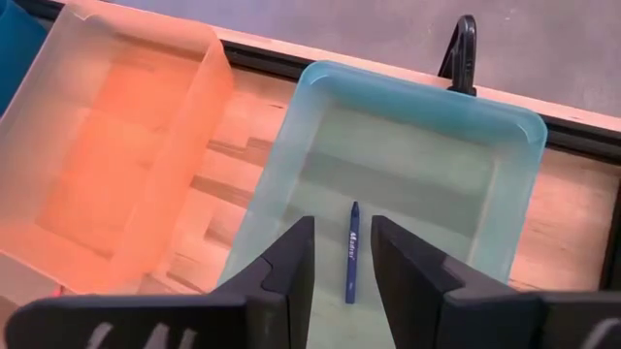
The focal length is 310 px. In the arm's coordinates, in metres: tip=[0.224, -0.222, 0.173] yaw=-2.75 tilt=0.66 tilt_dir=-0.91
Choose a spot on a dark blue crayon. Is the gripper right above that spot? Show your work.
Dark blue crayon: at (350, 249)
Where the gripper would land: (370, 250)
Error right in the picture ≈ -0.017 m
Error up in the picture ≈ 0.000 m
Picture right, in the arm's axes = (cos(yaw), sin(yaw)) = (cos(-2.75), sin(-2.75)) = (-0.924, -0.382)
Picture up, in the arm's axes = (-sin(yaw), cos(yaw)) = (0.382, -0.924)
Move = error right * picture right + error up * picture up = -0.017 * (-0.924, -0.382) + 0.000 * (0.382, -0.924) = (0.016, 0.006) m
Target = tip + move = (0.224, -0.222) + (0.016, 0.006) = (0.240, -0.216) m
Length of the move = sqrt(0.016^2 + 0.006^2) = 0.017 m
Lined up (within 0.02 m)? 0.017 < 0.02, so yes
